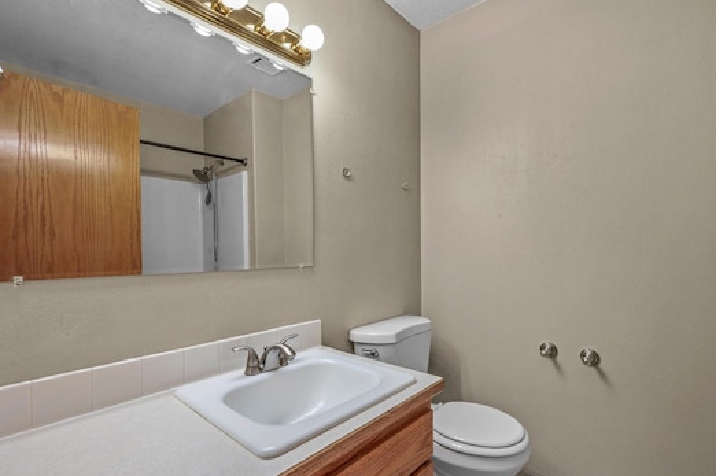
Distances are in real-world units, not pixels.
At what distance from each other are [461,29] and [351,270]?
54.5 inches

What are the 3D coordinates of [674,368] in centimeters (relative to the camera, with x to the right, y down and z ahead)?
(119, 49, 124)

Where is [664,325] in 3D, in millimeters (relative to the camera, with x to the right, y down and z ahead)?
(1166, 336, 1257)

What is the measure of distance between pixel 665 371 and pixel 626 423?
26cm

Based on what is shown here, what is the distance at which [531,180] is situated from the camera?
5.14ft

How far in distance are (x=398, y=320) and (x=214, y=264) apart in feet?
3.01

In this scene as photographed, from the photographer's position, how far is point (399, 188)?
1783 millimetres

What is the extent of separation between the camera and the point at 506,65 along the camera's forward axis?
1650 millimetres

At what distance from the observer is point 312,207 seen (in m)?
1.36

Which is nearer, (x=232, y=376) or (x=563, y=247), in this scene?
(x=232, y=376)

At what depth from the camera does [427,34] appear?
6.38ft

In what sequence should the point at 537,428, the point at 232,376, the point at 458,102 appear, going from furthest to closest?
the point at 458,102
the point at 537,428
the point at 232,376

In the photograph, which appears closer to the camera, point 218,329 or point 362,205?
point 218,329

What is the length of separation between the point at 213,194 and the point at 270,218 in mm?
224

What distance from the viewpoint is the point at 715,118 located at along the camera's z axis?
1.19 m

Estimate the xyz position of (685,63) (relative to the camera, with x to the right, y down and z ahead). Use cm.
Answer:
(120, -64, 125)

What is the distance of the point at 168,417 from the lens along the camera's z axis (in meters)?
0.78

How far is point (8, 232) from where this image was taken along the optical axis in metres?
0.75

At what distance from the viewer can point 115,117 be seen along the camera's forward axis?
35.7 inches

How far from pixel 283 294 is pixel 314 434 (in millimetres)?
637

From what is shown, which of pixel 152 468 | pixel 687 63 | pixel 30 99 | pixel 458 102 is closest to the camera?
pixel 152 468

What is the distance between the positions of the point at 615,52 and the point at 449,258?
1105mm

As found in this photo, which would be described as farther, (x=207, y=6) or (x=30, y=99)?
(x=207, y=6)
